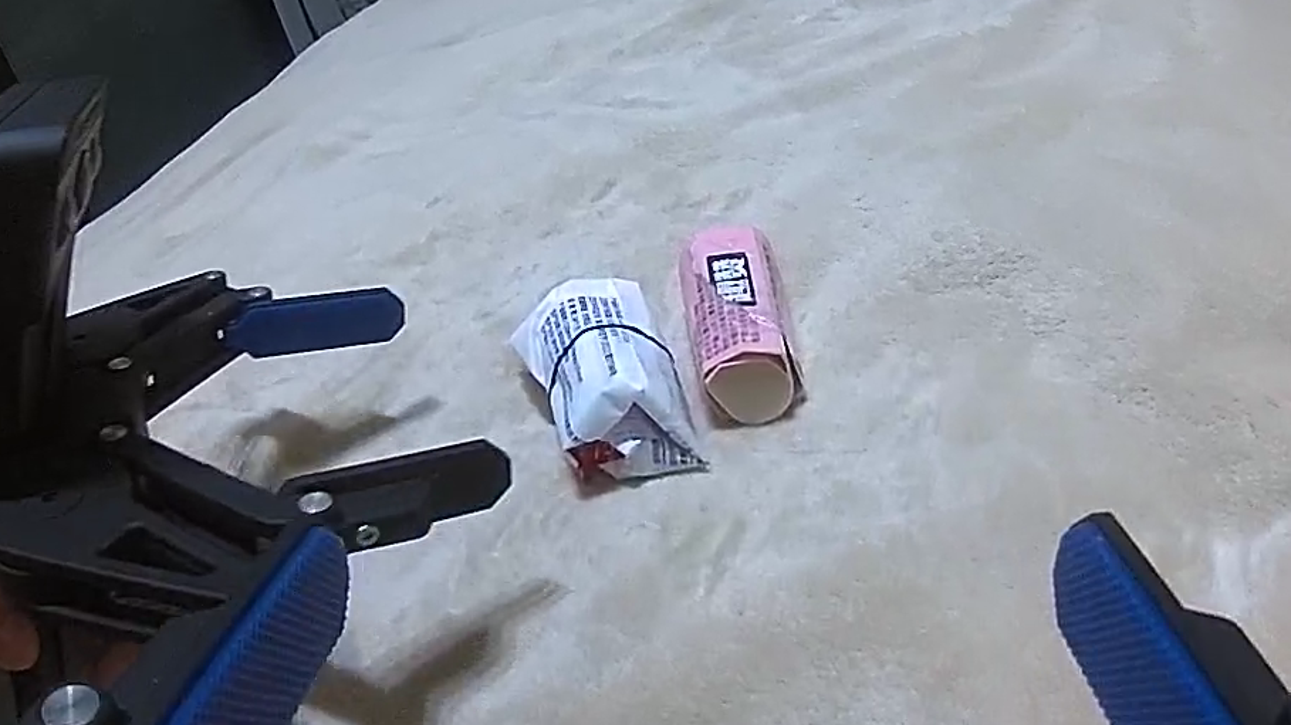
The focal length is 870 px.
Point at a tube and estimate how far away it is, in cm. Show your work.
Location: (740, 318)
Endpoints: (688, 337), (788, 314)
Span in the image = √((788 - 688)² + (337 - 314)²) = 103 px
True span ≈ 3.1 cm
Distance = focal length · true span / span in the image = 870 · 3.1 / 103 = 26.2 cm
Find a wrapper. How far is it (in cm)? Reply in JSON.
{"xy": [605, 368], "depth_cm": 24.2}
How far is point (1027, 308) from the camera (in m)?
0.258
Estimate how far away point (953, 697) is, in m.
0.170
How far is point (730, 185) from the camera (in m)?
0.355
